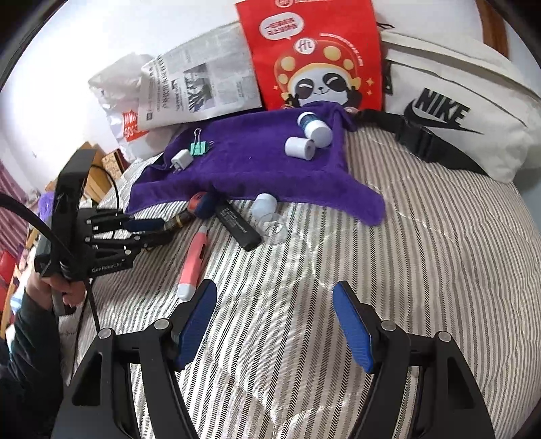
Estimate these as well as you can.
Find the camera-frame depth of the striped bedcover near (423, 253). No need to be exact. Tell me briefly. Somewhere near 15 cm.
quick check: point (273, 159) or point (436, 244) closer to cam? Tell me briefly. Pretty sure it's point (436, 244).
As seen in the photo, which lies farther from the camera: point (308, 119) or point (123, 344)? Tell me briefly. I'd go with point (308, 119).
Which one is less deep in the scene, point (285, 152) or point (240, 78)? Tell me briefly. Point (285, 152) is closer to the camera.
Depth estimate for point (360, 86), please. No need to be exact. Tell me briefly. 28 cm, roughly.
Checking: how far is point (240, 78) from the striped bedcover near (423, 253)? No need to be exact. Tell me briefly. Roughly 40 cm.
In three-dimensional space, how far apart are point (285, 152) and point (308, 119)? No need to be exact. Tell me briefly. Roughly 7 cm.
